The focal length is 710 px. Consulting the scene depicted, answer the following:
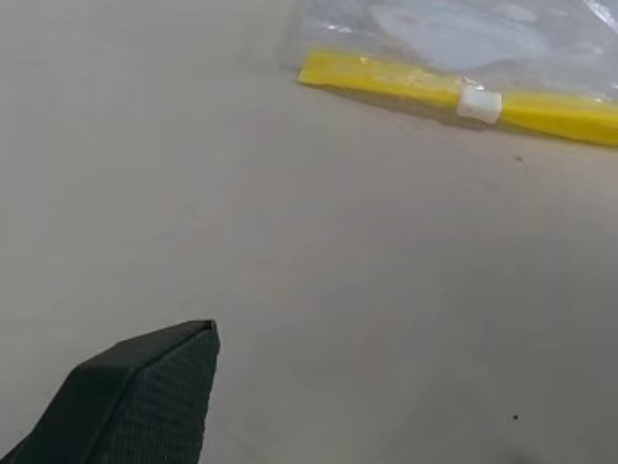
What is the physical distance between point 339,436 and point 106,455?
6.2cm

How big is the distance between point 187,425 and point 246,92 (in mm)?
120

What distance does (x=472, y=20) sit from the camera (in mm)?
227

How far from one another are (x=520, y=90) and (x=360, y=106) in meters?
0.05

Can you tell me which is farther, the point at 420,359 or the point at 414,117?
the point at 414,117

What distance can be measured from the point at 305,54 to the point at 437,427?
120 mm

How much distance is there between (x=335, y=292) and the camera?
144 mm

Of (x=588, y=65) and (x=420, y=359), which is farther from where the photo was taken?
(x=588, y=65)

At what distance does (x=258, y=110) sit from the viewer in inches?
7.38

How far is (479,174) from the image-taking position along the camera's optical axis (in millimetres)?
175

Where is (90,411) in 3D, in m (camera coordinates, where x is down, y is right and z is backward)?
(0.017, -0.021, -0.070)

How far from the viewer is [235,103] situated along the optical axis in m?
0.19

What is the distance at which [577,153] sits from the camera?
18.7 cm

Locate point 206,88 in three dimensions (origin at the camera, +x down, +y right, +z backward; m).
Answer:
(-0.037, -0.026, -0.193)

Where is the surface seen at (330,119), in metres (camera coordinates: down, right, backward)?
(-0.029, 0.006, -0.187)

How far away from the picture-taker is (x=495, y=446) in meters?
0.12

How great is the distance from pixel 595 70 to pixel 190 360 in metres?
0.17

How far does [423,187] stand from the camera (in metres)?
0.17

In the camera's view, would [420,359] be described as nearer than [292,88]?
Yes

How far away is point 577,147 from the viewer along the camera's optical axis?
189mm
